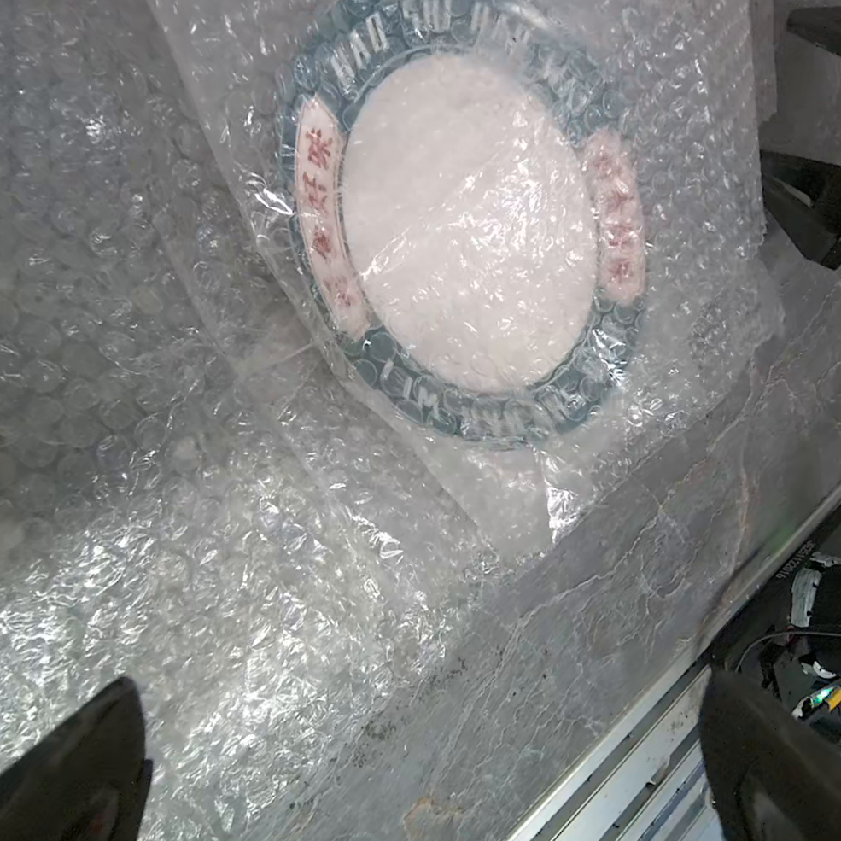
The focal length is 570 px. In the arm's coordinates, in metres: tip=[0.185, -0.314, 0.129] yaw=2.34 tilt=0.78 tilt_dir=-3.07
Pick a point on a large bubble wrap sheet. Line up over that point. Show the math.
Large bubble wrap sheet: at (1, 458)
Spot straight below the gripper: (247, 598)
Offset right in the image ≈ -0.068 m
Offset up in the image ≈ 0.042 m
Image right, in the arm's axes = (cos(yaw), sin(yaw)) = (cos(2.34), sin(2.34)) = (-0.696, 0.718)
Image up, in the arm's axes = (-sin(yaw), cos(yaw)) = (-0.718, -0.696)
Move = offset right × image right + offset up × image up = -0.068 × (-0.696, 0.718) + 0.042 × (-0.718, -0.696) = (0.017, -0.078) m
Goal = tip + move = (0.185, -0.314) + (0.017, -0.078) = (0.202, -0.392) m
Distance to move = √(0.017² + (-0.078)²) = 0.080 m
Lined up before moving (within 0.02 m)? 0.080 ≥ 0.02, so no
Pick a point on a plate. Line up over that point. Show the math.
Plate: at (417, 9)
Spot straight below the gripper: (247, 598)
Offset right in the image ≈ 0.060 m
Offset up in the image ≈ 0.212 m
Image right, in the arm's axes = (cos(yaw), sin(yaw)) = (cos(2.34), sin(2.34)) = (-0.696, 0.718)
Image up, in the arm's axes = (-sin(yaw), cos(yaw)) = (-0.718, -0.696)
Move = offset right × image right + offset up × image up = 0.060 × (-0.696, 0.718) + 0.212 × (-0.718, -0.696) = (-0.194, -0.104) m
Goal = tip + move = (0.185, -0.314) + (-0.194, -0.104) = (-0.009, -0.418) m
Distance to move = √((-0.194)² + (-0.104)²) = 0.220 m
Lined up before moving (within 0.02 m)? 0.220 ≥ 0.02, so no
